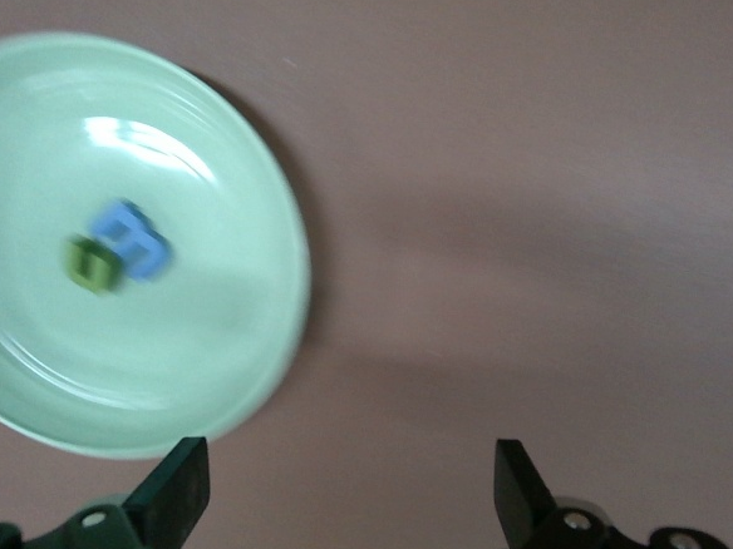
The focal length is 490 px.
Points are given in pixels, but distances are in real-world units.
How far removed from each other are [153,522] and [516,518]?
9.0 centimetres

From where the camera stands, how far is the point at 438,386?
0.259 m

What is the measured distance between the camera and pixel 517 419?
26.0 cm

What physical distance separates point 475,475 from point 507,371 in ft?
0.212

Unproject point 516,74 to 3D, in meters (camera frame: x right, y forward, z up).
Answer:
(0.070, 0.225, 0.093)

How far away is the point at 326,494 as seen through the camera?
276 mm

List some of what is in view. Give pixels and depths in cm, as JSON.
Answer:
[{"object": "green n-shape", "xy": [89, 265], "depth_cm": 24.7}, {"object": "blue m-like letter", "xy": [133, 238], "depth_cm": 24.5}]

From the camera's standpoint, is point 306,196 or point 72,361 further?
point 72,361

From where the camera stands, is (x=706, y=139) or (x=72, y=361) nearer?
(x=706, y=139)

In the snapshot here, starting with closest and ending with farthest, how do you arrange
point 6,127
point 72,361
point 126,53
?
point 126,53 → point 6,127 → point 72,361

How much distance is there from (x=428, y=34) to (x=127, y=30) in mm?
140

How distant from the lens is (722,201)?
23.1 centimetres

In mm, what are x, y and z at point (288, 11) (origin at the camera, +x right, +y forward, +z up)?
(-36, 224, 120)

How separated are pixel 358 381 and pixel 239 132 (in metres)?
0.138

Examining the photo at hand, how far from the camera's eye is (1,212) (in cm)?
24.7

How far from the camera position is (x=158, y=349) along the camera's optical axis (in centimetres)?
25.8

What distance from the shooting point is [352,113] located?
9.14 inches

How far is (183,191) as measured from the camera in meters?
0.241
